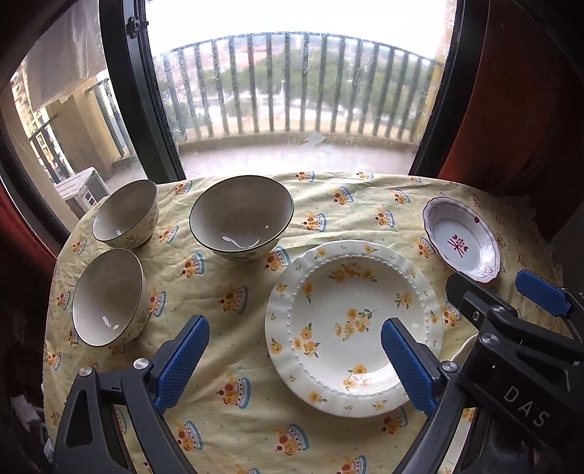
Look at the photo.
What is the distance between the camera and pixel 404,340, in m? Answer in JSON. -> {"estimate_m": 0.090}
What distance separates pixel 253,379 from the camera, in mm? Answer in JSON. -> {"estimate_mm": 217}
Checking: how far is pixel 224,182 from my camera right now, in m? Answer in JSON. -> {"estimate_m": 0.290}
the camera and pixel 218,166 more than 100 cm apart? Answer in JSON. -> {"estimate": false}
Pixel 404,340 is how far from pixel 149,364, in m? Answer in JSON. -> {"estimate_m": 0.111}
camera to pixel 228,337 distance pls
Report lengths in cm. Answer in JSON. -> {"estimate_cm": 24.1}
